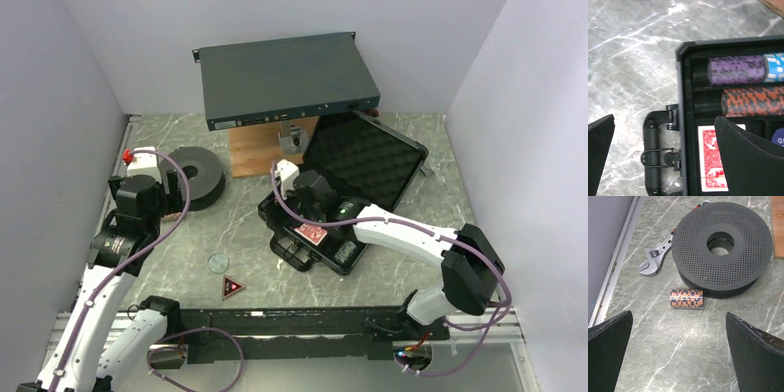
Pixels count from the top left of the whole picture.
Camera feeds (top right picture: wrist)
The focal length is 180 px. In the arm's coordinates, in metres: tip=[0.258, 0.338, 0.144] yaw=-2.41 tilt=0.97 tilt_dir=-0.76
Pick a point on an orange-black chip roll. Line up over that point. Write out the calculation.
Orange-black chip roll: at (778, 100)
Spot straight below the gripper: (674, 117)
Error right in the image ≈ 0.133 m
Error up in the image ≈ 0.021 m
Image right, in the arm's axes = (cos(yaw), sin(yaw)) = (cos(-2.41), sin(-2.41)) = (-0.744, -0.668)
Image up, in the arm's axes = (-sin(yaw), cos(yaw)) = (0.668, -0.744)
Move = error right × image right + error up × image up = 0.133 × (-0.744, -0.668) + 0.021 × (0.668, -0.744) = (-0.085, -0.104) m
New position = tip + move = (0.258, 0.338) + (-0.085, -0.104) = (0.173, 0.234) m
Distance to move = √((-0.085)² + (-0.104)²) = 0.134 m
Already lined up (within 0.02 m)? 0.134 ≥ 0.02, so no
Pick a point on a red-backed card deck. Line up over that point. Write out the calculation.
Red-backed card deck: at (708, 157)
Spot straight below the gripper: (674, 117)
Error right in the image ≈ 0.045 m
Error up in the image ≈ -0.056 m
Image right, in the arm's axes = (cos(yaw), sin(yaw)) = (cos(-2.41), sin(-2.41)) = (-0.744, -0.668)
Image up, in the arm's axes = (-sin(yaw), cos(yaw)) = (0.668, -0.744)
Move = error right × image right + error up × image up = 0.045 × (-0.744, -0.668) + (-0.056) × (0.668, -0.744) = (-0.071, 0.012) m
New position = tip + move = (0.258, 0.338) + (-0.071, 0.012) = (0.187, 0.350) m
Distance to move = √((-0.071)² + 0.012²) = 0.072 m
Already lined up (within 0.02 m)? 0.072 ≥ 0.02, so no
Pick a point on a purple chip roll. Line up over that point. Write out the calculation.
Purple chip roll: at (737, 69)
Spot straight below the gripper: (674, 117)
Error right in the image ≈ 0.082 m
Error up in the image ≈ 0.062 m
Image right, in the arm's axes = (cos(yaw), sin(yaw)) = (cos(-2.41), sin(-2.41)) = (-0.744, -0.668)
Image up, in the arm's axes = (-sin(yaw), cos(yaw)) = (0.668, -0.744)
Move = error right × image right + error up × image up = 0.082 × (-0.744, -0.668) + 0.062 × (0.668, -0.744) = (-0.020, -0.101) m
New position = tip + move = (0.258, 0.338) + (-0.020, -0.101) = (0.238, 0.237) m
Distance to move = √((-0.020)² + (-0.101)²) = 0.103 m
Already lined up (within 0.02 m)? 0.103 ≥ 0.02, so no
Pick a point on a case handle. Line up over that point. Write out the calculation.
Case handle: at (652, 153)
Spot straight below the gripper: (674, 117)
Error right in the image ≈ -0.034 m
Error up in the image ≈ -0.053 m
Image right, in the arm's axes = (cos(yaw), sin(yaw)) = (cos(-2.41), sin(-2.41)) = (-0.744, -0.668)
Image up, in the arm's axes = (-sin(yaw), cos(yaw)) = (0.668, -0.744)
Move = error right × image right + error up × image up = -0.034 × (-0.744, -0.668) + (-0.053) × (0.668, -0.744) = (-0.010, 0.062) m
New position = tip + move = (0.258, 0.338) + (-0.010, 0.062) = (0.248, 0.400) m
Distance to move = √((-0.010)² + 0.062²) = 0.063 m
Already lined up (within 0.02 m)? 0.063 ≥ 0.02, so no
